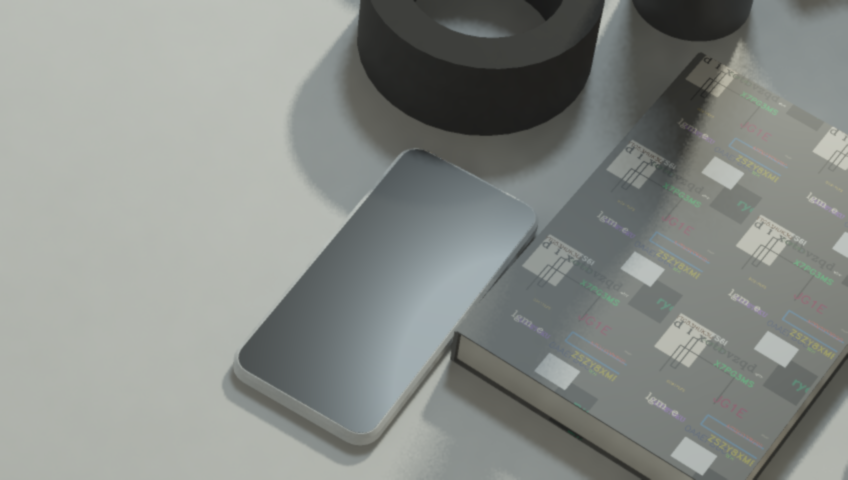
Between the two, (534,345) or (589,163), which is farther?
(589,163)

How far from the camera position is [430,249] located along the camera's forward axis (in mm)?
1169

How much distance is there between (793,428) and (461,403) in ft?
0.47

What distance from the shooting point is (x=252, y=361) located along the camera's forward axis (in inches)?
44.30

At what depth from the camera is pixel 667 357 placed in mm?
1126

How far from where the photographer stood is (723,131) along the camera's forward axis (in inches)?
47.41

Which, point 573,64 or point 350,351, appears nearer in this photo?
point 350,351

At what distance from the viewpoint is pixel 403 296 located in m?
1.15

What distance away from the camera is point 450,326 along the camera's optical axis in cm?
114.5

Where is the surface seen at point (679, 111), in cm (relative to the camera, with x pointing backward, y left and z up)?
(-120.9, -11.7, 5.9)

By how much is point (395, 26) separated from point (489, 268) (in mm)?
120

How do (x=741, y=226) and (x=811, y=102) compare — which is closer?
(x=741, y=226)

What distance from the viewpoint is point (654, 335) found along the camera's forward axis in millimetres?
1133

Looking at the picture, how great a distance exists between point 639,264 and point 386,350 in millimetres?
118

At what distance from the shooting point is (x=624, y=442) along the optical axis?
1108mm

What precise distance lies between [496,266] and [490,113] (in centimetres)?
8.1

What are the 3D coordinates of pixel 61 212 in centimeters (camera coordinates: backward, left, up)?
(-117.5, 16.2, 1.2)

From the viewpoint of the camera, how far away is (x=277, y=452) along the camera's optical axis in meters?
1.11

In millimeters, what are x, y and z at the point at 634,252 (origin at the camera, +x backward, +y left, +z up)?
(-1159, -93, -5)

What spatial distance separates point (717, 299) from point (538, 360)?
8.7cm

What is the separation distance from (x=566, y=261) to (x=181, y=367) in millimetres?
174
